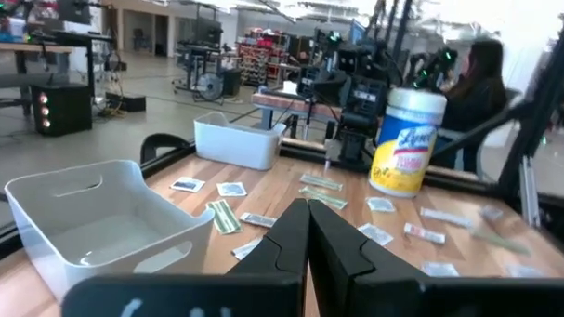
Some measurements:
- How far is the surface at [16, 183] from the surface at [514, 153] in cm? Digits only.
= 87.5
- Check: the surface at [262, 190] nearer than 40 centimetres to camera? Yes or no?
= No
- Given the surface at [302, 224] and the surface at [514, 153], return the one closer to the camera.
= surface at [302, 224]
